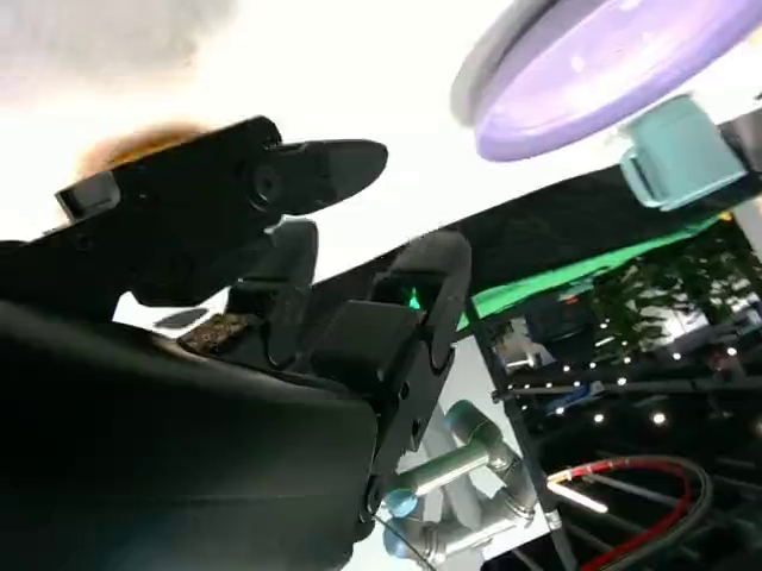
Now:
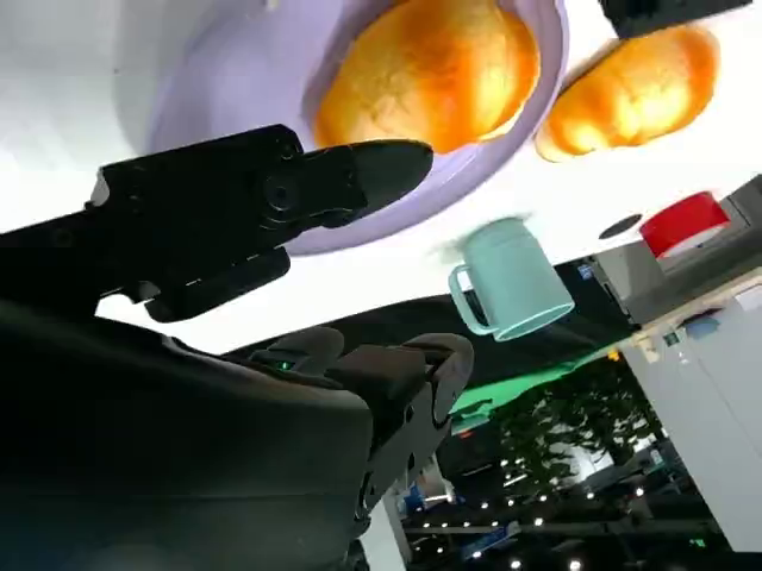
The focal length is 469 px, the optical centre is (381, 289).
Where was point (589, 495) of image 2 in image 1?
[676, 355]
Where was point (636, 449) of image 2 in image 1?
[734, 309]
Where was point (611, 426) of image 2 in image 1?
[708, 287]
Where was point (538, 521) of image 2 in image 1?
[622, 380]
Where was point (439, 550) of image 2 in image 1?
[524, 407]
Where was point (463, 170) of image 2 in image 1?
[675, 68]
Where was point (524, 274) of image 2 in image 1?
[696, 150]
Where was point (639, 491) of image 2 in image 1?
[732, 351]
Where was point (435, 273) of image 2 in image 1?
[594, 153]
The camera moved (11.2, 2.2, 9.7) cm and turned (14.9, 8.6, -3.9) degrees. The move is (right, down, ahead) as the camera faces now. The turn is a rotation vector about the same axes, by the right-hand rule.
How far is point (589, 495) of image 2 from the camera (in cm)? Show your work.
Match in image 1: (676, 355)
Lens distortion: small
Without the rotation = (676, 355) rotated by (-14.9, -8.6, 3.9) degrees = (594, 495)
Disparity in x = 594 − 589 = 5 px, too small to triangulate
Estimated depth ≈ 451.9 cm
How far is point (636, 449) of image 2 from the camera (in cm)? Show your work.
Match in image 1: (734, 309)
Lens distortion: small
Without the rotation = (734, 309) rotated by (-14.9, -8.6, 3.9) degrees = (642, 449)
Disparity in x = 642 − 636 = 6 px, too small to triangulate
Estimated depth ≈ 395.7 cm
